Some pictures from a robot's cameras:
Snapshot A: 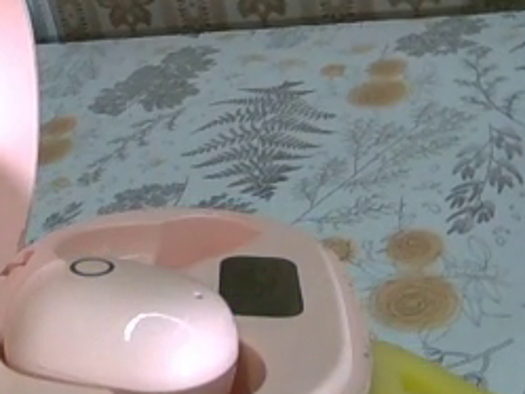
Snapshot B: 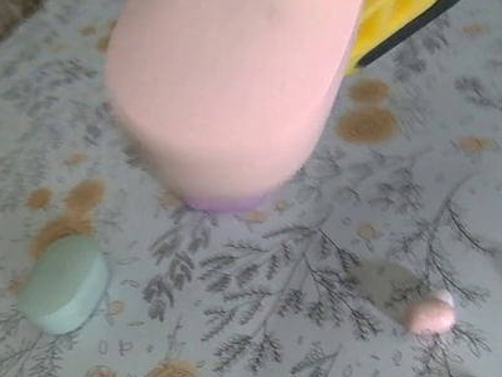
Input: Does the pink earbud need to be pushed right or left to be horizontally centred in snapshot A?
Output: right
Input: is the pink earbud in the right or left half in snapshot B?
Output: right
